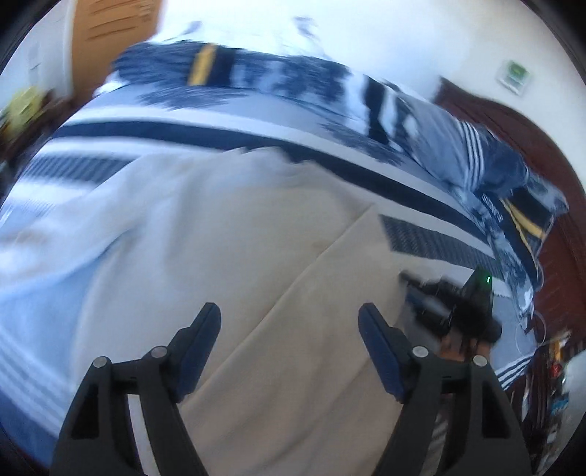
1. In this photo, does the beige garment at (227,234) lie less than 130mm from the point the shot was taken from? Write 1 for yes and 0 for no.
0
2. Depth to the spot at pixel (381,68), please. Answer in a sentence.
I'd say 1268mm.
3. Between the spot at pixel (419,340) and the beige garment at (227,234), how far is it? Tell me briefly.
349mm
